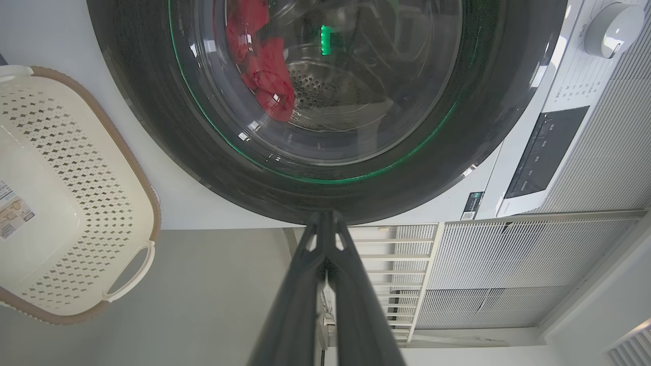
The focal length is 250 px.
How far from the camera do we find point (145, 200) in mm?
455

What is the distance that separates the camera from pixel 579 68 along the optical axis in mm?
321

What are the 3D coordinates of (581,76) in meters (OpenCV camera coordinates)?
(0.356, -0.166, 0.327)

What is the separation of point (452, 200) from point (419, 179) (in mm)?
116

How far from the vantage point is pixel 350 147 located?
40.6 centimetres

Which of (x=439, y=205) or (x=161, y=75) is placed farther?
(x=439, y=205)

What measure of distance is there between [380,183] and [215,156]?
0.26m

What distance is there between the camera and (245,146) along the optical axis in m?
0.38

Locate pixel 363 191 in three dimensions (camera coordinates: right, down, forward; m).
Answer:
(0.059, -0.004, 0.397)

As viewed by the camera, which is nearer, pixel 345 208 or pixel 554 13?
pixel 554 13

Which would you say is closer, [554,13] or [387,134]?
[554,13]

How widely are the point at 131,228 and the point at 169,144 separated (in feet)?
0.64

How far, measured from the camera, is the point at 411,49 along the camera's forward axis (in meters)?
0.34

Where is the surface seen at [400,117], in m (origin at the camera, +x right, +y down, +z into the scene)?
(0.110, -0.117, 0.373)

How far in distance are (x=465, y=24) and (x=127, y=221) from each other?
0.61 m

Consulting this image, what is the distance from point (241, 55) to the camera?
36.4cm

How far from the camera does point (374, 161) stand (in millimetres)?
387

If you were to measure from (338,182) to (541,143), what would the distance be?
1.087 feet

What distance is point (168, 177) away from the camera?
464 millimetres

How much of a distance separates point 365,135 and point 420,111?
8.8 cm

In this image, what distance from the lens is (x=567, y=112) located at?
0.36 meters
